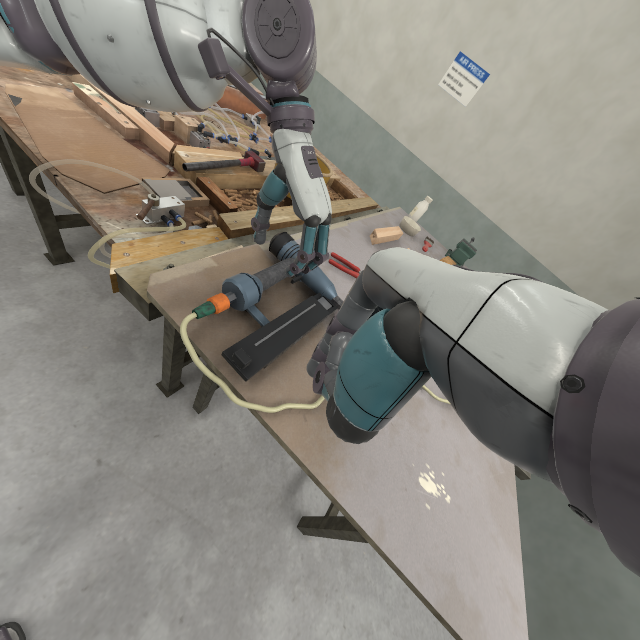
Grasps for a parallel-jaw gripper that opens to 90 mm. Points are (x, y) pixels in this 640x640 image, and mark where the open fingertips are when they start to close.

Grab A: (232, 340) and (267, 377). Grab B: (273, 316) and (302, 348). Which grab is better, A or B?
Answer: B

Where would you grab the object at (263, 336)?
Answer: [[260, 322], [296, 356]]

